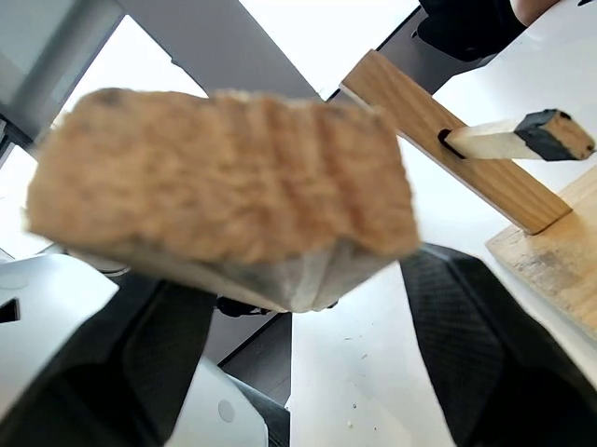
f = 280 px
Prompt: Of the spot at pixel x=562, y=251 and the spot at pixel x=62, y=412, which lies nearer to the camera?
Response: spot at pixel x=62, y=412

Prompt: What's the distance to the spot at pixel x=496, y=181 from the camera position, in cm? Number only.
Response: 23.4

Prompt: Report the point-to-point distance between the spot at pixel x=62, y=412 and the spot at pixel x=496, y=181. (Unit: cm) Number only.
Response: 28.4

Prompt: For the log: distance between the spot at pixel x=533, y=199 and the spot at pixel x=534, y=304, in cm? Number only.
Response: 8.7

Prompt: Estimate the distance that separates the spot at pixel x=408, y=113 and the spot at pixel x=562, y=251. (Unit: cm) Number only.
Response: 16.1

